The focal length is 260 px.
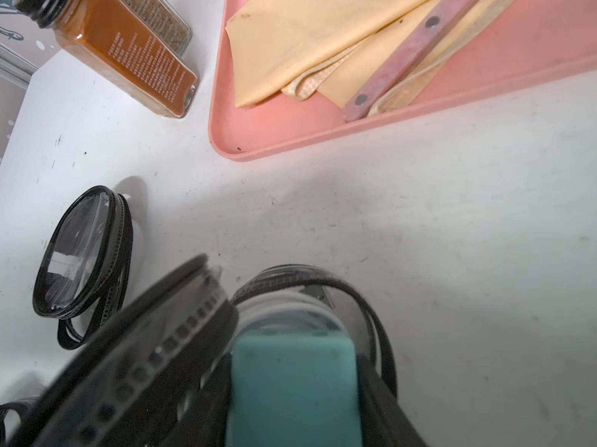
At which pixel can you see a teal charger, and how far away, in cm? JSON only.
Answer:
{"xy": [292, 403], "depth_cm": 7.5}

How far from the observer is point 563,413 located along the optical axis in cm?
8.7

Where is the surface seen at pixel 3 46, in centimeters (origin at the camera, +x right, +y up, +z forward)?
(-58.6, 32.8, 49.2)

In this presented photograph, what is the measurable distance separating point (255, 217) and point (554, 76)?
154 mm

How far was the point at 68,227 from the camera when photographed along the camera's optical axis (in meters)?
0.22

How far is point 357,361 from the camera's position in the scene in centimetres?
9.0

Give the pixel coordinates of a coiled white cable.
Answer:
[287, 312]

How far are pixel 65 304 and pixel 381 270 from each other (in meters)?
0.22

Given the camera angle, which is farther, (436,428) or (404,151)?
(404,151)

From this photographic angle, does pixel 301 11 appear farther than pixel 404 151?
Yes

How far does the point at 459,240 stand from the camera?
111 millimetres

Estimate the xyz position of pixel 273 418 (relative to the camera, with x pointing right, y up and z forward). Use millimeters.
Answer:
(-7, -53, 74)

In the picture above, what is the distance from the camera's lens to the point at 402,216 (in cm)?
12.4

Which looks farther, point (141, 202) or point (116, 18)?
point (141, 202)

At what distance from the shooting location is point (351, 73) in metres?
0.15

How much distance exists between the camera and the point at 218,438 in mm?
77

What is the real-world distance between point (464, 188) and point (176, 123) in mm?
229

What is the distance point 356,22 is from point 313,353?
16.1cm

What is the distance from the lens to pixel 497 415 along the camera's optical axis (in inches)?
3.68
